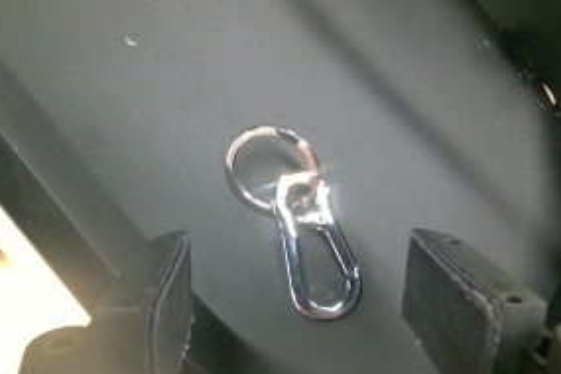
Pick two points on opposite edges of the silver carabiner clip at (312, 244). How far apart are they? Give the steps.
Real size ≈ 6.8 cm
Opposite edges: (252, 131), (347, 310)
Size in pixels = √((347 − 252)² + (310 − 131)²) = 203 px
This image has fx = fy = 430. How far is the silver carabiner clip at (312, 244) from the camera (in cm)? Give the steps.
Distance = focal length × real size ÷ size in pixels = 430 × 6.8 ÷ 203 = 14.4 cm
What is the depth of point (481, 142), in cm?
13.9
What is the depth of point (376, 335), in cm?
14.2
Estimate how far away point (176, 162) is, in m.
0.146
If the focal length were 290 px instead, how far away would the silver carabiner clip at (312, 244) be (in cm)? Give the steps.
Distance = focal length × real size ÷ size in pixels = 290 × 6.8 ÷ 203 = 9.7 cm
